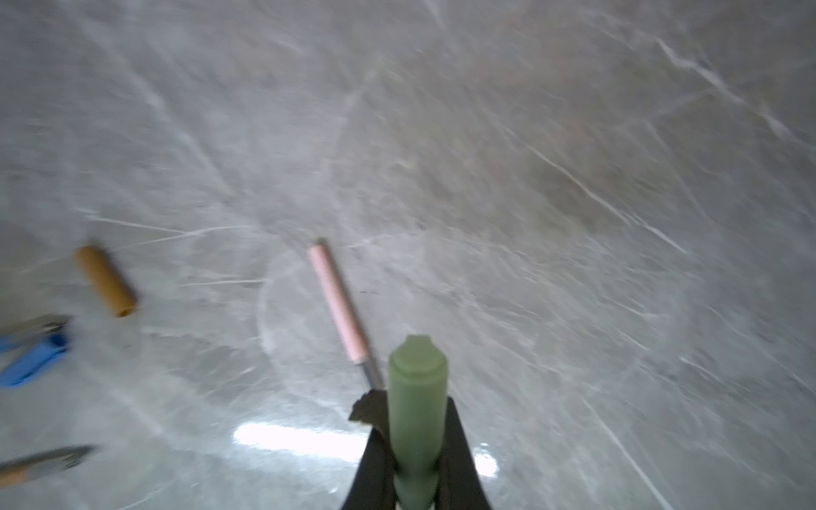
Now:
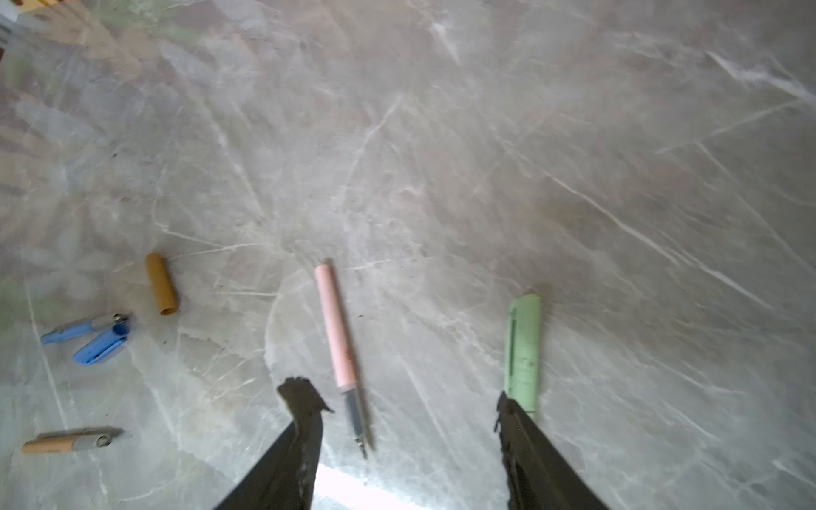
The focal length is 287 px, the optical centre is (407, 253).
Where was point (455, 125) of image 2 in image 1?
[442, 95]
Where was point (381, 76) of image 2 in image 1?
[355, 33]
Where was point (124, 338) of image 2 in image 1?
[65, 349]
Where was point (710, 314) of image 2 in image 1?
[649, 261]
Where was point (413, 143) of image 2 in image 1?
[399, 112]
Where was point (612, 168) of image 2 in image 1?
[582, 143]
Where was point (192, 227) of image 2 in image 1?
[134, 211]
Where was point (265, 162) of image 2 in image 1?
[223, 131]
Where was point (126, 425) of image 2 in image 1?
[94, 440]
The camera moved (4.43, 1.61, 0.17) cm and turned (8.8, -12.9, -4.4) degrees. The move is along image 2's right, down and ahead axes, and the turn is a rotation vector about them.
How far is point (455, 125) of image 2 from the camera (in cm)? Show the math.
Same point in image 1: (442, 95)
Lens distortion: small, but non-square pixels can throw off triangulation
Depth ≈ 20.7 cm
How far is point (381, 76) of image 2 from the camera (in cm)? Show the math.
Same point in image 1: (355, 33)
Lens distortion: small, but non-square pixels can throw off triangulation
Depth ≈ 23.4 cm
